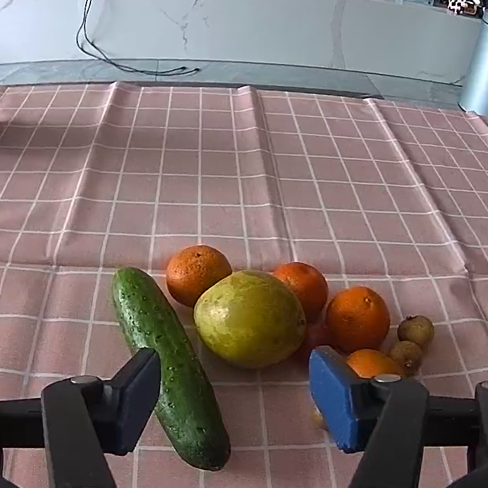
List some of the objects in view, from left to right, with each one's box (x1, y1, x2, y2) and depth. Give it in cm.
1. green cucumber: [112, 268, 230, 471]; 25.9 cm
2. orange fruit: [166, 245, 232, 308]; 33.6 cm
3. yellow-green pomelo: [194, 271, 307, 369]; 28.6 cm
4. orange fruit: [273, 262, 328, 322]; 33.7 cm
5. orange fruit: [326, 287, 391, 353]; 32.0 cm
6. orange fruit: [347, 349, 404, 378]; 28.8 cm
7. small brown longan: [388, 341, 424, 375]; 31.0 cm
8. small brown longan: [397, 316, 435, 350]; 32.7 cm

